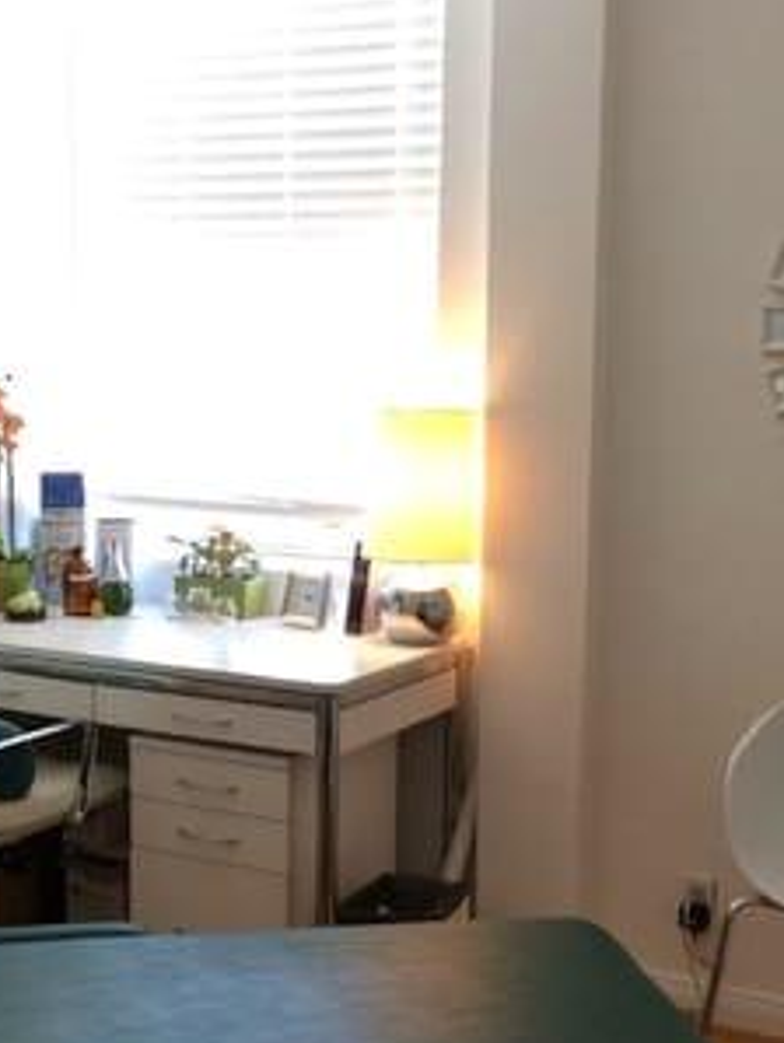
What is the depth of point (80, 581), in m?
3.84
